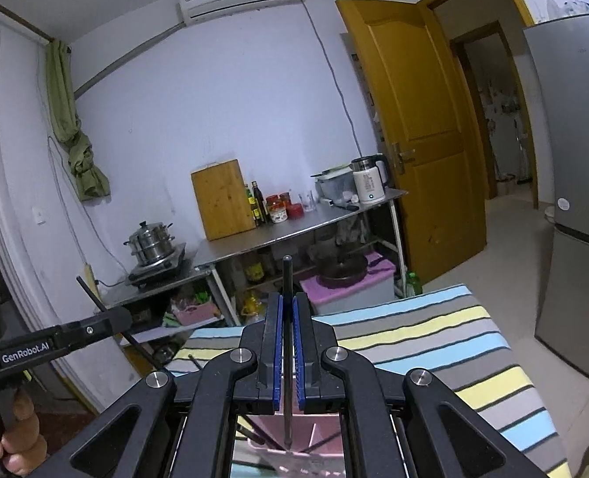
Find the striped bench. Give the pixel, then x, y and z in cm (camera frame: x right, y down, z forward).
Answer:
(440,343), at (27.0, 19.2, 41.9)

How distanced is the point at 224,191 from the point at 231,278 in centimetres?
52.3

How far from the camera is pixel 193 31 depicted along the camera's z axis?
1.308 metres

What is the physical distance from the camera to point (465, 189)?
5.330 feet

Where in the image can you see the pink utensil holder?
(322,435)

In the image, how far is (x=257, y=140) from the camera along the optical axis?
1.594 metres

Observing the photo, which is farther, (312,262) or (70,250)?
(312,262)

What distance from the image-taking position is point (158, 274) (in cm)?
122.3

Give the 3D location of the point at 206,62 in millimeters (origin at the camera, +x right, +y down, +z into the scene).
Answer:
(-557, -1131, 1400)

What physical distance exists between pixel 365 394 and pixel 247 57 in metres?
1.867

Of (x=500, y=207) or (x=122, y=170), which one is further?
(x=500, y=207)

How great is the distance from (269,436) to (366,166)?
1295mm

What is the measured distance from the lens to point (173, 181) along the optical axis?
5.070ft

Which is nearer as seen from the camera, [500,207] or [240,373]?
[240,373]

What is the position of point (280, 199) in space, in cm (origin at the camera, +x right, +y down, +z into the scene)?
(-8.4, -24.1, 165.8)

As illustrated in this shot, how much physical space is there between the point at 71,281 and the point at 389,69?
2.130 m

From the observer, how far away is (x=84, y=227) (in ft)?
4.229

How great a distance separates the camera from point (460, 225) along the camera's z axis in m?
1.685

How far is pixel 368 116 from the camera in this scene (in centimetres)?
170.4
